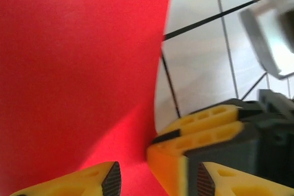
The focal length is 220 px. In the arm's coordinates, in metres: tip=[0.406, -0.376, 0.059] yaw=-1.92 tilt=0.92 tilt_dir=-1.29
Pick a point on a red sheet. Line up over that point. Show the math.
Red sheet: at (74, 68)
Spot straight below the gripper: (101, 153)
Offset right in the picture ≈ -0.017 m
Offset up in the picture ≈ 0.047 m
Picture right, in the arm's axes = (cos(yaw), sin(yaw)) = (cos(-1.92), sin(-1.92)) = (-0.342, -0.940)
Picture up, in the arm's axes = (-sin(yaw), cos(yaw)) = (0.940, -0.342)
Move = offset right * picture right + offset up * picture up = -0.017 * (-0.342, -0.940) + 0.047 * (0.940, -0.342) = (0.050, 0.000) m
Target = tip + move = (0.406, -0.376) + (0.050, 0.000) = (0.456, -0.376) m
Length of the move = sqrt(0.050^2 + 0.000^2) = 0.050 m
Lined up to begin with (within 0.02 m)? 0.050 >= 0.02, so no
